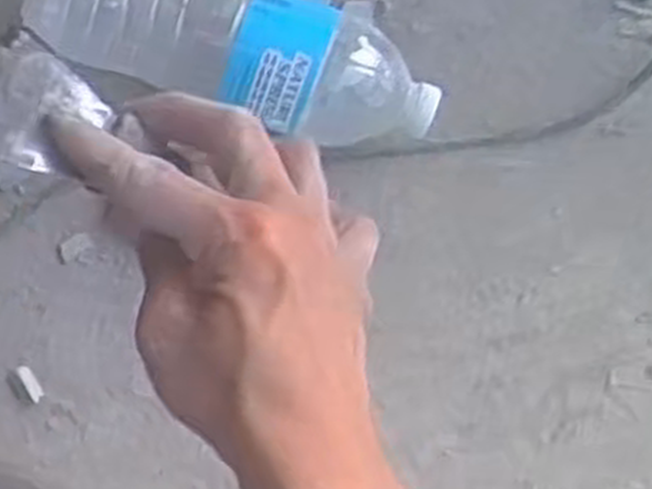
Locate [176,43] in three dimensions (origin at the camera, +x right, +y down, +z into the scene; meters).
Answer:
(-0.088, -0.116, 0.627)

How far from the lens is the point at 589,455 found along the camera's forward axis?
69.6 centimetres

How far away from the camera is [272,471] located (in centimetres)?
35.1

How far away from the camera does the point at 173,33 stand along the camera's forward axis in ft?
2.053

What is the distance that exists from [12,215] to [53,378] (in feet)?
0.350

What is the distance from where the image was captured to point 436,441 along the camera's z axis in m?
0.688

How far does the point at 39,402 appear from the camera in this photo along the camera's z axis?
65.0 cm

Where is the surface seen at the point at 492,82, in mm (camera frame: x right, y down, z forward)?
(102, -102, 725)

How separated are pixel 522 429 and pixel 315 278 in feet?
1.170

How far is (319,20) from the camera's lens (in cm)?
63.7

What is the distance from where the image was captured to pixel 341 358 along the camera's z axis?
37.7 centimetres

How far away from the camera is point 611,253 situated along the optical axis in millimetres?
718

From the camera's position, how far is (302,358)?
0.363 meters

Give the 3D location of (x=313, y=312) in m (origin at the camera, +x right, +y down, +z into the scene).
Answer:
(-0.005, 0.023, 0.372)

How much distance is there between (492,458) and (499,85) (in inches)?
9.29
